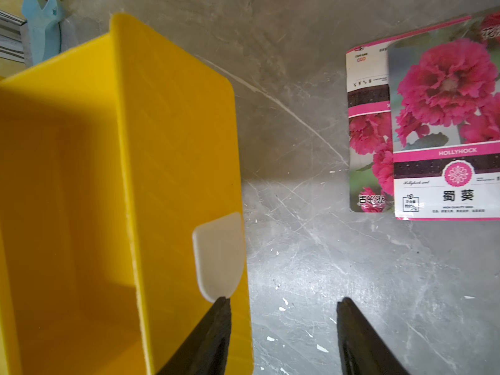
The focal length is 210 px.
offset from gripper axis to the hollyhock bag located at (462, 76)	right: 6.8 inches, up: 3.5 inches
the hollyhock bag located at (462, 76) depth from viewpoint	7.9 inches
